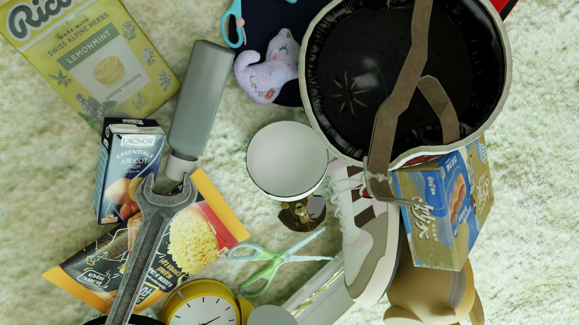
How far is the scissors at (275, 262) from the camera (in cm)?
65.4
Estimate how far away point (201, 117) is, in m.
0.489
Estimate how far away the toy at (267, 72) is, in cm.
54.1
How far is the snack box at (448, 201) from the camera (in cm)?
62.2
